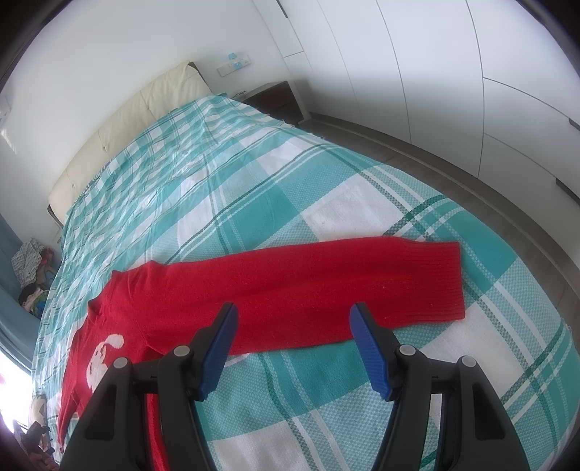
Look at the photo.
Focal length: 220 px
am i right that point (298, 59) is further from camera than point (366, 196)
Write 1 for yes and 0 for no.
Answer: 1
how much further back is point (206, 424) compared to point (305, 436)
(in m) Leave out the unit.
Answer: 0.023
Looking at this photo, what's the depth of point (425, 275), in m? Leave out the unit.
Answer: 0.150
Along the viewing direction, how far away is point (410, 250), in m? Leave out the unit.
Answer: 0.163
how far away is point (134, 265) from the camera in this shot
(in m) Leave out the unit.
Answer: 0.356
